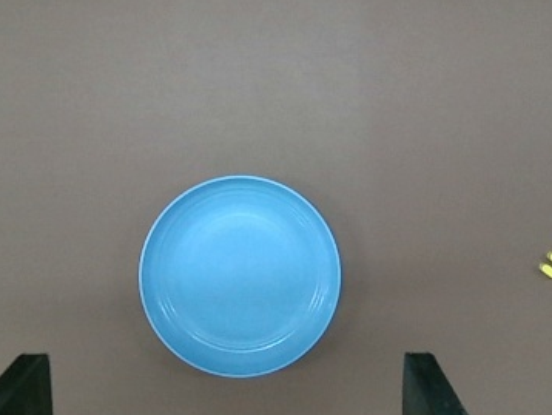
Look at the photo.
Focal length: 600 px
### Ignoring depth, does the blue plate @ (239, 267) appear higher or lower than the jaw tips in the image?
higher

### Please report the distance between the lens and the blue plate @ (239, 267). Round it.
around 60 centimetres

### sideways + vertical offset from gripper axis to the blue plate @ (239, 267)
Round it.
2 centimetres to the left; 10 centimetres down

